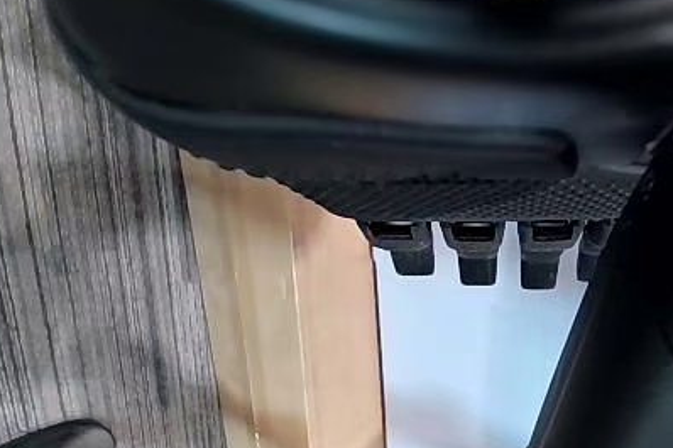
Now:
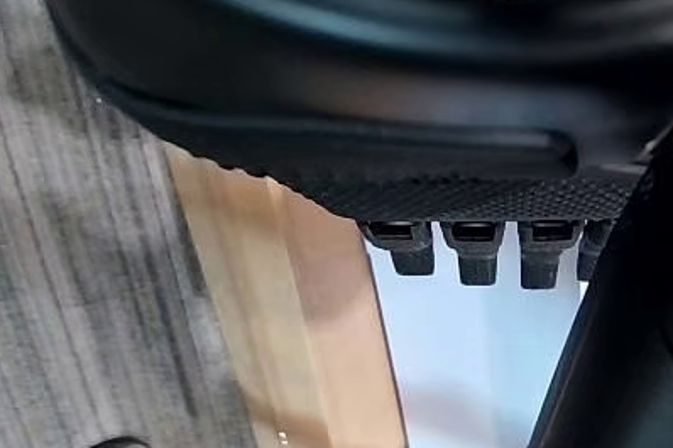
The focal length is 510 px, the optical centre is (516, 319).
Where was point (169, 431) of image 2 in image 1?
[135, 419]
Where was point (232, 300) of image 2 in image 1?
[223, 288]
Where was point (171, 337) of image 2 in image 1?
[153, 320]
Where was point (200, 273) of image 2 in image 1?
[194, 258]
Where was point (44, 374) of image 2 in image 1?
[11, 343]
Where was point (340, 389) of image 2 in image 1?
[325, 394]
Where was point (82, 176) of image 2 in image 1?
[84, 142]
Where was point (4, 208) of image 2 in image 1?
out of view
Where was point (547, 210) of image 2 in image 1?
on the gripper
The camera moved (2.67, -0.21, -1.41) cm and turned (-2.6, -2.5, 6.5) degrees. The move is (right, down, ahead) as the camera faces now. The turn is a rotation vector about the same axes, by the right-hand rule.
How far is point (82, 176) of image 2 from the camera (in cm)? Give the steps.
Same point in image 1: (84, 142)
Lens distortion: small
With the camera's turn undone = (84, 142) rotated by (2.6, 2.5, -6.5) degrees = (97, 171)
Disparity in x = 97 − 82 = 15 px
Pixels from centre = 97 − 516 = -419 px
Depth = (focal length × move right − pixels from centre × move ahead) / disparity = (510 × 2.67 − (-419) × (-1.41)) / 15 = (1361.7 − 590.79) / 15 = 770.91 / 15 = 51.4 cm
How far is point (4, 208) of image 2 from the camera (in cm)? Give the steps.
Same point in image 1: out of view, so can't triangulate
Depth by eye ≈ 47.0 cm
